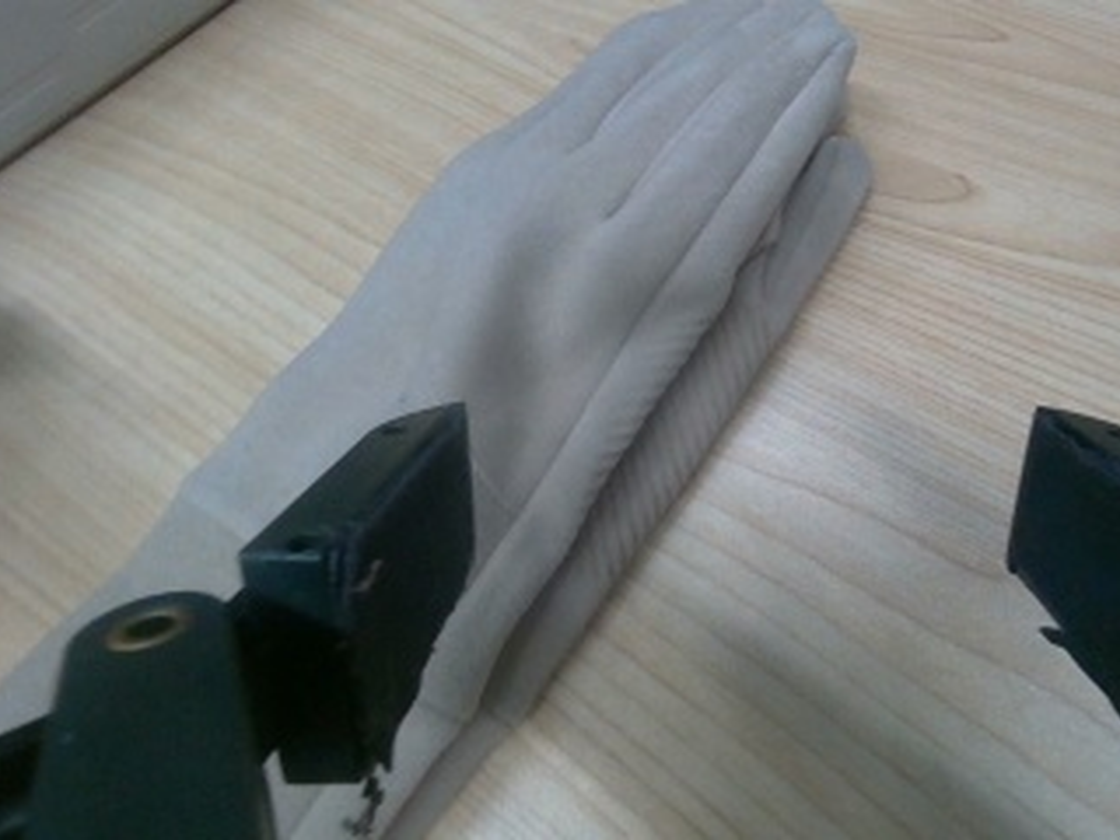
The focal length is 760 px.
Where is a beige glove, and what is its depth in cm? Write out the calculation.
Position in the image: (614, 243)
Endpoints: (341, 318), (625, 562)
Size in pixels = sqrt((625 - 341)**2 + (562 - 318)**2) = 374 px
Physical size ~ 8.6 cm
Depth = focal length * physical size / size in pixels = 760 * 8.6 / 374 = 17.5 cm
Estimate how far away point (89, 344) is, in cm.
21.2
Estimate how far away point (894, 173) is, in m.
0.208
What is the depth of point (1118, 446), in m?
0.083
